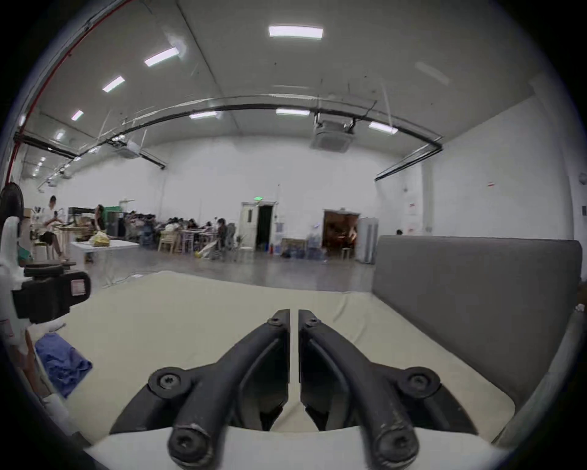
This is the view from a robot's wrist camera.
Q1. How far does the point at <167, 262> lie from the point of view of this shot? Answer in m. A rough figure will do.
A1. 3.63 meters.

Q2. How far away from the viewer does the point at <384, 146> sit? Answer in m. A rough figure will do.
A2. 6.33 meters.

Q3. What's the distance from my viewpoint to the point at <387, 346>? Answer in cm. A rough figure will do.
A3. 60 centimeters.

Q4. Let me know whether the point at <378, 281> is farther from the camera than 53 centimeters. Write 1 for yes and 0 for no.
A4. 1

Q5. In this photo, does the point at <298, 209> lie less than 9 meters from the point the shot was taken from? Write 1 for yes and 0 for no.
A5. 1

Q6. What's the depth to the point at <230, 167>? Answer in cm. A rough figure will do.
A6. 703 centimeters.

